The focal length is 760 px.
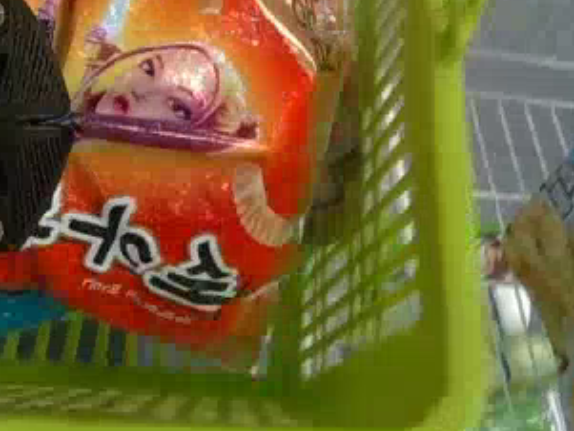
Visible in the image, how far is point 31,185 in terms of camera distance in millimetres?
167

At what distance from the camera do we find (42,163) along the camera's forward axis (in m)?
0.171

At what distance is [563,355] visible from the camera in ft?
1.528

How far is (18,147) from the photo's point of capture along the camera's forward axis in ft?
0.533
